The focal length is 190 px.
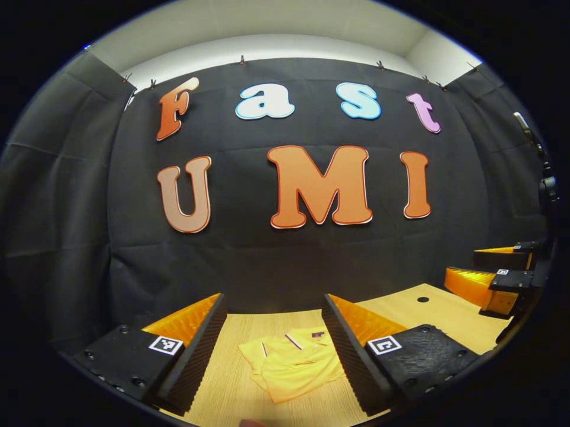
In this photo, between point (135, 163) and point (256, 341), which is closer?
point (256, 341)

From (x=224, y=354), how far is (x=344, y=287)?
533 millimetres

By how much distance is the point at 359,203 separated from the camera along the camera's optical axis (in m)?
0.67

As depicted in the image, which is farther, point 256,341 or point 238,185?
point 238,185

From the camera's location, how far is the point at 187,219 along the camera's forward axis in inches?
24.74

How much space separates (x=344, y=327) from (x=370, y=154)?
0.73 m

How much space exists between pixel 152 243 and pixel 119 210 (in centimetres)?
25.7

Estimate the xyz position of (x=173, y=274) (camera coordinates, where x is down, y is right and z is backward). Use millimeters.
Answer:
(275, -439, -625)

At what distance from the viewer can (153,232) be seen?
614 millimetres

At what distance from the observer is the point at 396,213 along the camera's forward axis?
2.261ft

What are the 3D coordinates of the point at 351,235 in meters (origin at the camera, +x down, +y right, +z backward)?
(0.090, 0.247, -0.674)

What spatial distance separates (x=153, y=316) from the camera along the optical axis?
0.61 meters

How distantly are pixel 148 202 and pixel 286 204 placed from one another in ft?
1.81

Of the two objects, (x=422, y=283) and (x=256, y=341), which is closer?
(x=256, y=341)

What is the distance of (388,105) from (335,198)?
60.6 centimetres

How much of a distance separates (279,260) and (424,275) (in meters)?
0.77

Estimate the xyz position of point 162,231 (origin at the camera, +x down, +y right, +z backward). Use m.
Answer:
(0.077, -0.465, -0.617)

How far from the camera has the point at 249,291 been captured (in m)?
0.66

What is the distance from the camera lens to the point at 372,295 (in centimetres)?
71.1

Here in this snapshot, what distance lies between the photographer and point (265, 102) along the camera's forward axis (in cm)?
64.0

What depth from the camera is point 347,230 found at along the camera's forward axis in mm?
672
